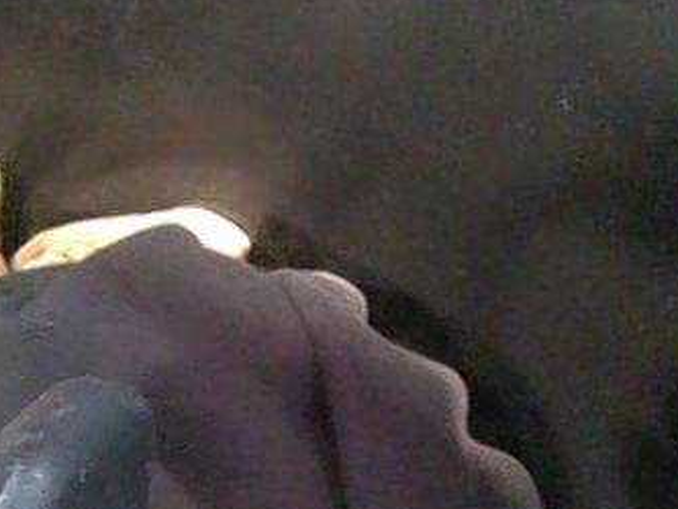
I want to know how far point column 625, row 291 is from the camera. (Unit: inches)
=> 4.5 inches
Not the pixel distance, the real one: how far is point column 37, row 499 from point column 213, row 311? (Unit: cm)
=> 6.1 centimetres
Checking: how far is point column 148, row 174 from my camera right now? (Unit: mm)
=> 192 millimetres
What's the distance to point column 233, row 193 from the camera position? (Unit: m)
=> 0.186 metres
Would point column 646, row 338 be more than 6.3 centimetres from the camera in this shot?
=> Yep
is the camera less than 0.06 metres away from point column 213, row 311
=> Nope
